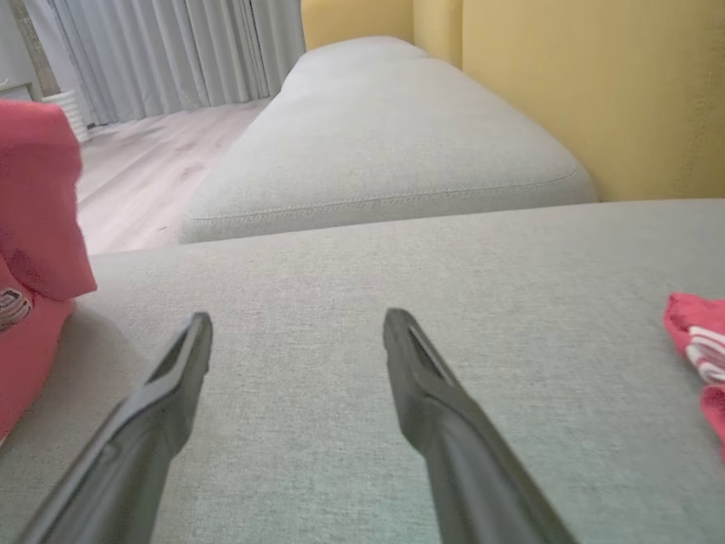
The estimated depth of the surface at (354,495) from the camera is 16.3 cm.
The z-distance from the camera to the surface at (187,466) is 17.3 cm.
Measured from the camera, the farther of the surface at (594,85) and the surface at (469,65) is the surface at (469,65).
The camera sees the surface at (209,414) at a depth of 19.6 cm.
